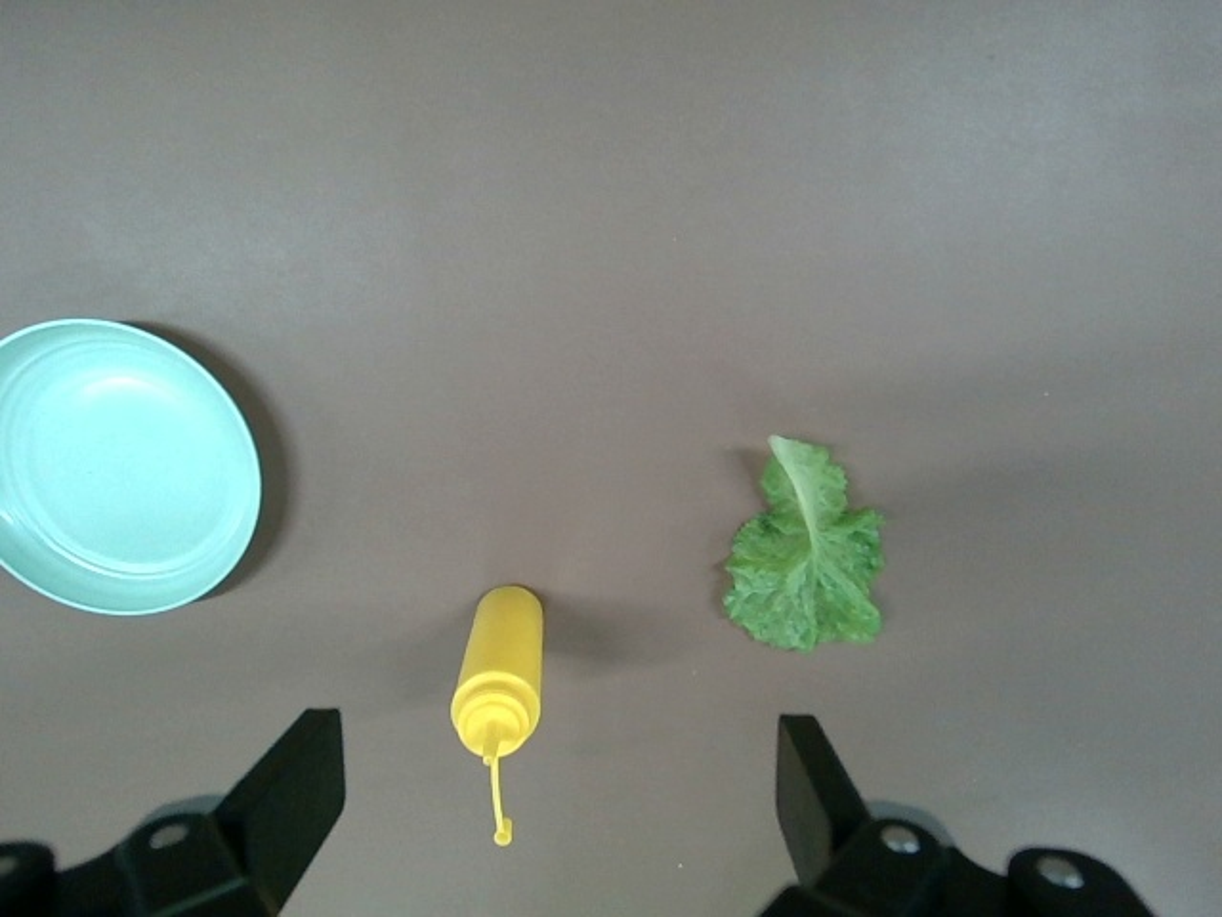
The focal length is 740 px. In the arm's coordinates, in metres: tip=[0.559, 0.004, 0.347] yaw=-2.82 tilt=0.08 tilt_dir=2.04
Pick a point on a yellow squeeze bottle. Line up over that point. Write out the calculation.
Yellow squeeze bottle: pixel (493, 707)
Where the gripper would land: (588, 450)
Offset right in the image ~ -0.050 m
Offset up in the image ~ -0.109 m
Image right, in the arm's axes = (cos(yaw), sin(yaw)) = (cos(-2.82), sin(-2.82)) = (-0.949, -0.316)
Image up, in the arm's axes = (-sin(yaw), cos(yaw)) = (0.316, -0.949)
Move = offset right * image right + offset up * image up = -0.050 * (-0.949, -0.316) + (-0.109) * (0.316, -0.949) = (0.013, 0.119) m
Goal = tip + move = (0.559, 0.004) + (0.013, 0.119) = (0.572, 0.123) m
Distance to move = sqrt(0.013**2 + 0.119**2) = 0.120 m
Lined up before moving (within 0.02 m)? 0.120 >= 0.02, so no
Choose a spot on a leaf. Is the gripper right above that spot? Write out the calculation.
Leaf: pixel (804, 564)
Where the gripper would land: (588, 450)
Offset right in the image ~ 0.146 m
Offset up in the image ~ -0.077 m
Image right, in the arm's axes = (cos(yaw), sin(yaw)) = (cos(-2.82), sin(-2.82)) = (-0.949, -0.316)
Image up, in the arm's axes = (-sin(yaw), cos(yaw)) = (0.316, -0.949)
Move = offset right * image right + offset up * image up = 0.146 * (-0.949, -0.316) + (-0.077) * (0.316, -0.949) = (-0.163, 0.027) m
Goal = tip + move = (0.559, 0.004) + (-0.163, 0.027) = (0.396, 0.031) m
Distance to move = sqrt((-0.163)**2 + 0.027**2) = 0.165 m
Lined up (within 0.02 m)? 0.165 >= 0.02, so no
